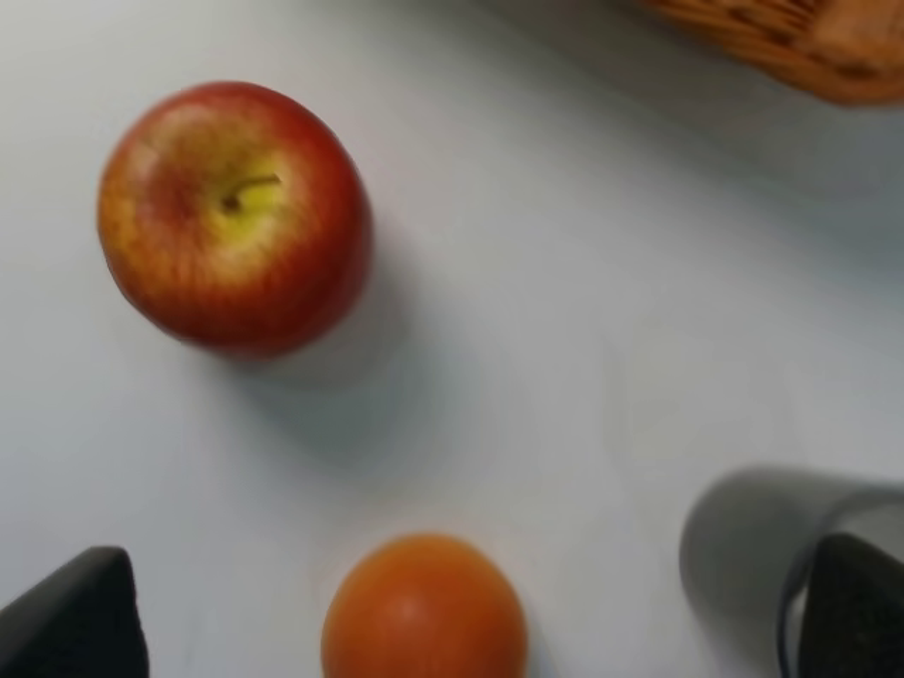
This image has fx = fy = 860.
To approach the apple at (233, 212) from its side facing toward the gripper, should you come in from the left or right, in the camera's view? Right.
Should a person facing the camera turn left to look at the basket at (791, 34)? Yes.
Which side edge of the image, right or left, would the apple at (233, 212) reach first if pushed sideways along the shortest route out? Left.
